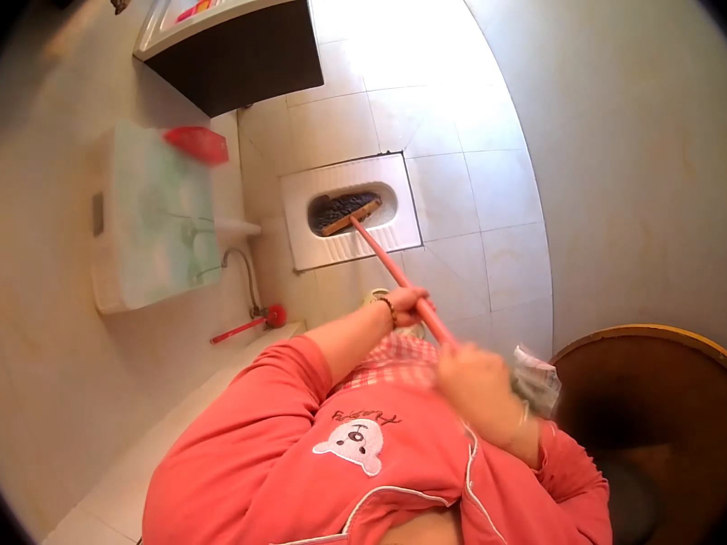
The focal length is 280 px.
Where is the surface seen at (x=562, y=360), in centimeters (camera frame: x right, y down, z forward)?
(92.7, 41.0, 101.7)

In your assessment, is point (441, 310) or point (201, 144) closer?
point (201, 144)

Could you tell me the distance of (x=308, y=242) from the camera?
132.3cm

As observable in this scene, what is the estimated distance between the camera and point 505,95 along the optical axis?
1195mm

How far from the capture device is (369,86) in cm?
120.9

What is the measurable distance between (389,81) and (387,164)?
48.3cm

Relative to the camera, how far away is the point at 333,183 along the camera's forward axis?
1.285m

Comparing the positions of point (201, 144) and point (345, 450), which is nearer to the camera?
point (345, 450)

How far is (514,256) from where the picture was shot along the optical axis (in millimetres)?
1291

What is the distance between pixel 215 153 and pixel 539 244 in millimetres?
1516

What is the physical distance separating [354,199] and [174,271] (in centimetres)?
96.2

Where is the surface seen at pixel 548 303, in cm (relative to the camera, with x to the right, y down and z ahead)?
(102.7, 17.0, 130.4)

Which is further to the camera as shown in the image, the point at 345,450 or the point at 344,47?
the point at 344,47

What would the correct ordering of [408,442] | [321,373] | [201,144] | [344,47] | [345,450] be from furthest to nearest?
[344,47], [201,144], [321,373], [408,442], [345,450]

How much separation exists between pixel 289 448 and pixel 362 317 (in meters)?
0.279

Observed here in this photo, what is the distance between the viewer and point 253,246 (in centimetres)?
131.4

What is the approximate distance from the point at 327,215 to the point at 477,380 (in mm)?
1165

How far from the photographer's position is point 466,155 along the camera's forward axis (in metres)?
1.254

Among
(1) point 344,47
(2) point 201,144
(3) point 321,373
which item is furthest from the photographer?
(1) point 344,47

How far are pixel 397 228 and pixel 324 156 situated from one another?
49.9cm

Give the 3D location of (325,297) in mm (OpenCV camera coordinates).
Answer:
(-181, 118, 1329)

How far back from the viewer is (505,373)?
271 millimetres

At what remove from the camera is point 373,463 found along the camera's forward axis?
6.41 inches
